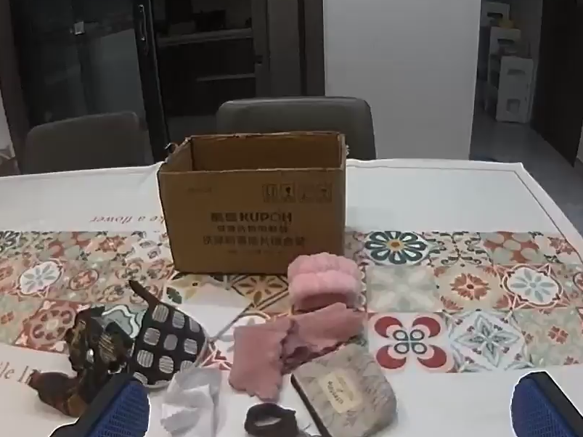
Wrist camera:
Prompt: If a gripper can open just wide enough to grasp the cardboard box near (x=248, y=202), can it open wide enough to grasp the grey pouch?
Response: yes

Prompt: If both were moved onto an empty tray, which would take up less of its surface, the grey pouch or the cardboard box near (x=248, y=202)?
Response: the grey pouch

